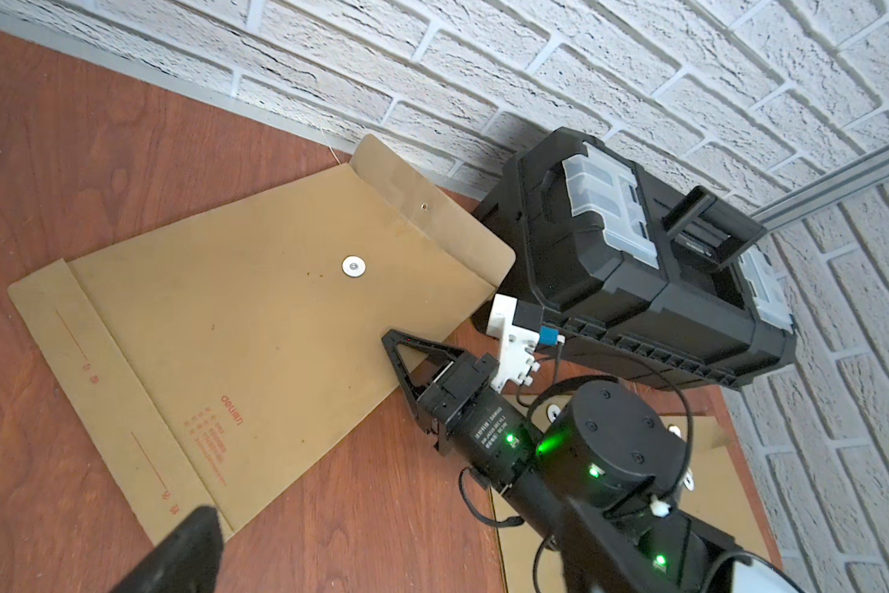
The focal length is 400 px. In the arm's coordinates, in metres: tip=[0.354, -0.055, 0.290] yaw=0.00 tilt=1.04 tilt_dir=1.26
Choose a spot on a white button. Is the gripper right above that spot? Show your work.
White button: pixel (353, 267)
Where the gripper would land: (231, 523)
Error right in the picture ≈ 0.086 m
Error up in the picture ≈ 0.233 m
Picture right, in the arm's axes = (cos(yaw), sin(yaw)) = (cos(0.00), sin(0.00)) = (1.000, 0.000)
Picture up, in the arm's axes = (-sin(yaw), cos(yaw)) = (0.000, 1.000)
Move = error right × picture right + error up × picture up = 0.086 × (1.000, 0.000) + 0.233 × (0.000, 1.000) = (0.086, 0.233) m
New position = tip + move = (0.354, -0.055) + (0.086, 0.233) = (0.440, 0.178) m
Length of the move = √(0.086² + 0.233²) = 0.248 m
Lined up (within 0.02 m)? 0.248 ≥ 0.02, so no
